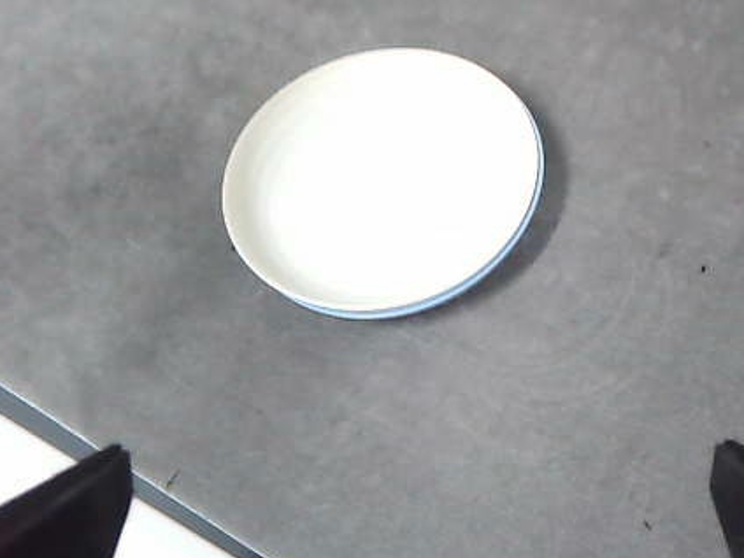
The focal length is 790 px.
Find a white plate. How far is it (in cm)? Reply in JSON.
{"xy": [379, 181], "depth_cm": 52.1}
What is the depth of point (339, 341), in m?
0.484
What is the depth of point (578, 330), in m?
0.448
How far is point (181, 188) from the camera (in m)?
0.575
